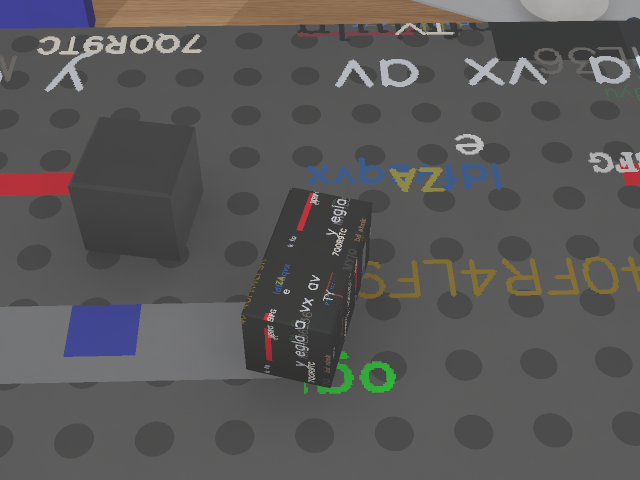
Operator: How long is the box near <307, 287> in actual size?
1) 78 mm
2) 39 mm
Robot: 1
